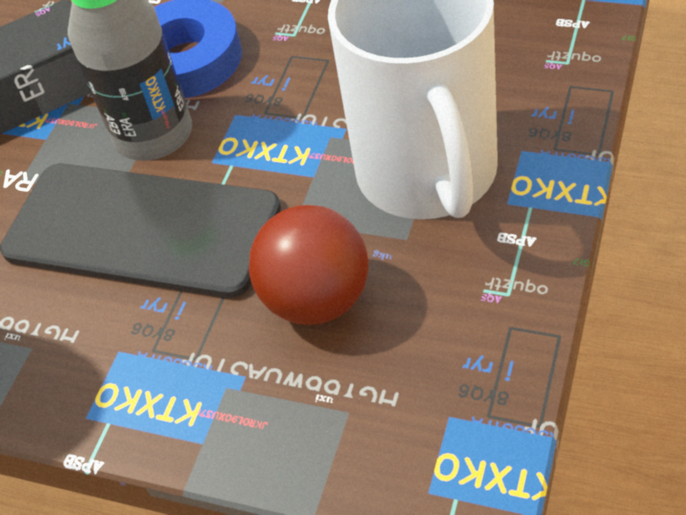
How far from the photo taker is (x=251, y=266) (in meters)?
0.51

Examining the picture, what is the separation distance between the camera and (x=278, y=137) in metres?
0.61

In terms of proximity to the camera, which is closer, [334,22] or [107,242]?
[334,22]

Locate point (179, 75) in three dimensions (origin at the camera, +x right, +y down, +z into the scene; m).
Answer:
(-0.095, -0.105, 0.629)

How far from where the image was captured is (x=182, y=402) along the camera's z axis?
511 mm

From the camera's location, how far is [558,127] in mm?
590

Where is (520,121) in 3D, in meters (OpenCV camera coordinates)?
(0.097, -0.075, 0.596)

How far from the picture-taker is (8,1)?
0.72m

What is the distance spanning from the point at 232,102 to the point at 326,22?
3.30 inches

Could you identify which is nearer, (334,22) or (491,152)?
(334,22)

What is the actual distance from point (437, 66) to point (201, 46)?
206 millimetres

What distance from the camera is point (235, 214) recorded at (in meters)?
0.57

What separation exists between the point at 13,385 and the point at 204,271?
0.11 meters

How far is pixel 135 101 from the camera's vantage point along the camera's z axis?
0.58 metres

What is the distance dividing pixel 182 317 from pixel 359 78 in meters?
0.15

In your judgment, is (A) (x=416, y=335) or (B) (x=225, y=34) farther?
(B) (x=225, y=34)

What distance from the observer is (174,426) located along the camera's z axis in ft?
1.65
